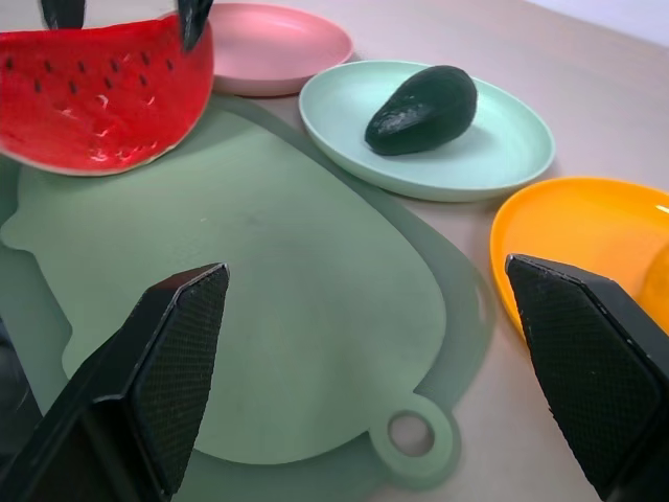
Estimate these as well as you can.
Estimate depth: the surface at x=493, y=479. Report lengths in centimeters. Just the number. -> 15.5
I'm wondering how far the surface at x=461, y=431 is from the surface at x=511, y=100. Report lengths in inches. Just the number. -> 11.4
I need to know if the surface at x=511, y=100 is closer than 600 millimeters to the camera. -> Yes.
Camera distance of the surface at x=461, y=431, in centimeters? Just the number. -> 16.6
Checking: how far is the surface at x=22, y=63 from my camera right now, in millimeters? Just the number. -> 208
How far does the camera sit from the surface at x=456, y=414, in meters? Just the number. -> 0.171
